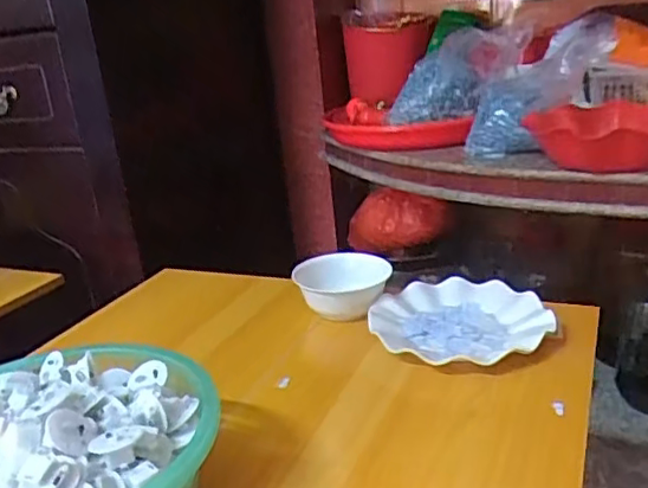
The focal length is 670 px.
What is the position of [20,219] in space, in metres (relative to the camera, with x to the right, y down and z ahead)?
(-0.519, -0.041, 1.142)

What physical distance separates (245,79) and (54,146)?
0.422 meters

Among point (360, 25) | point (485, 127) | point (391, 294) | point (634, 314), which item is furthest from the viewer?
point (360, 25)

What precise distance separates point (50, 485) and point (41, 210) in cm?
82.5

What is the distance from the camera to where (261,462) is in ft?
1.779

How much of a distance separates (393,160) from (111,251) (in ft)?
1.658

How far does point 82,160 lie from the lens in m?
1.026

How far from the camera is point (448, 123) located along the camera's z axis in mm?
1179

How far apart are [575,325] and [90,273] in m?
0.784

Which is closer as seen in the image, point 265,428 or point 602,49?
point 265,428

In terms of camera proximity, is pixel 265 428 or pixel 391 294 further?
pixel 391 294

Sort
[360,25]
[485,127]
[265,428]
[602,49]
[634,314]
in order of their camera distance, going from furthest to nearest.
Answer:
[360,25]
[634,314]
[485,127]
[602,49]
[265,428]

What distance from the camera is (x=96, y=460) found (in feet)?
1.334

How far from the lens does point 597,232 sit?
1354 millimetres

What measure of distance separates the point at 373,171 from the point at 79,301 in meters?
0.578

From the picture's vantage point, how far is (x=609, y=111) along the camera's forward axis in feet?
3.412

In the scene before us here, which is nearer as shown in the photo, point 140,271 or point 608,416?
point 140,271

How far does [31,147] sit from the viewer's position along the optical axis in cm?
110.7

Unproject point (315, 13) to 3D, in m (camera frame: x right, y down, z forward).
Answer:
(-0.019, -0.485, 1.407)

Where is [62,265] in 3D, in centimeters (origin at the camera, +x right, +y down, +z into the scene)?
(-45.3, 3.8, 115.3)

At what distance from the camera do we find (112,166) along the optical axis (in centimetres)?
100.3

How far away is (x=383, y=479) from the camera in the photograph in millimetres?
534

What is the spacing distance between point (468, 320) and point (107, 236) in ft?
2.035
